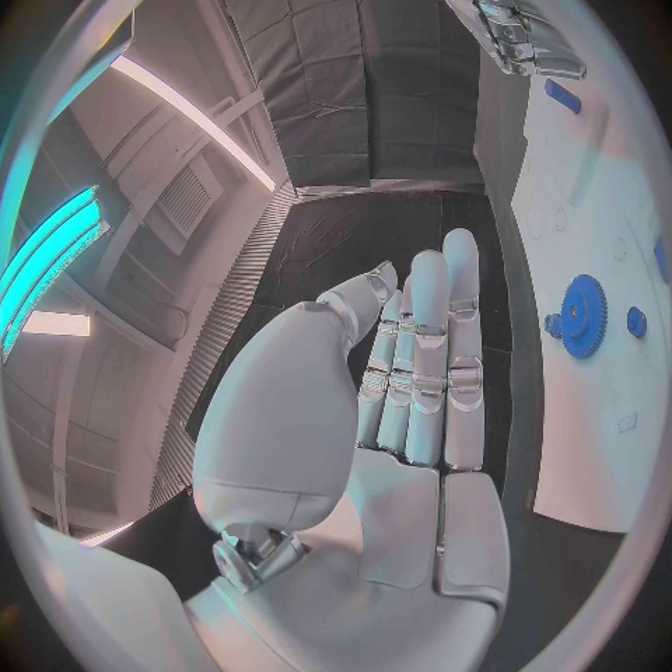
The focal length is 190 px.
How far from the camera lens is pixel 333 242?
1.069 meters

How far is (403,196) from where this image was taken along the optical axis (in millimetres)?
1020

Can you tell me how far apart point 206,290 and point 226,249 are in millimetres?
367

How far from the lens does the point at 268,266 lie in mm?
1228

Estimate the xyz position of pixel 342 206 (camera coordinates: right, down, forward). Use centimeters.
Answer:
(1.7, -71.2, 117.6)

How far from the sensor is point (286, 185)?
5.303ft

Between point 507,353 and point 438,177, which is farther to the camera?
point 438,177

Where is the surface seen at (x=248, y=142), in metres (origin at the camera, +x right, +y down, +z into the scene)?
(-1.175, -2.020, 1.797)

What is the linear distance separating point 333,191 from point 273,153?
144.9 centimetres

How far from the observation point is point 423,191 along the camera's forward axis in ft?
3.249

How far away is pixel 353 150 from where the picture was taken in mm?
957

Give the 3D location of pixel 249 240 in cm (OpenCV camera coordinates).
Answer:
(-78.6, -68.6, 148.1)

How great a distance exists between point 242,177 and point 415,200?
1.953 m

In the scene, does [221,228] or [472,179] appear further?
[221,228]

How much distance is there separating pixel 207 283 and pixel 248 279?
576 millimetres

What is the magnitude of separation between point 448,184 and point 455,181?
5.0 cm

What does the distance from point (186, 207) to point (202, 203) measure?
0.568 ft

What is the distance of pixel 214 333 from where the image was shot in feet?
3.961

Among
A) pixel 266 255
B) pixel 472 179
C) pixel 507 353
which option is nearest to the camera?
pixel 507 353

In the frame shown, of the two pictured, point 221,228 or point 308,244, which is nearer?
point 308,244

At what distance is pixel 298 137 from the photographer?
3.086ft

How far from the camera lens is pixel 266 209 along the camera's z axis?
1593mm

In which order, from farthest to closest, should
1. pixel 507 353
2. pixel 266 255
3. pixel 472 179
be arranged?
1. pixel 266 255
2. pixel 472 179
3. pixel 507 353
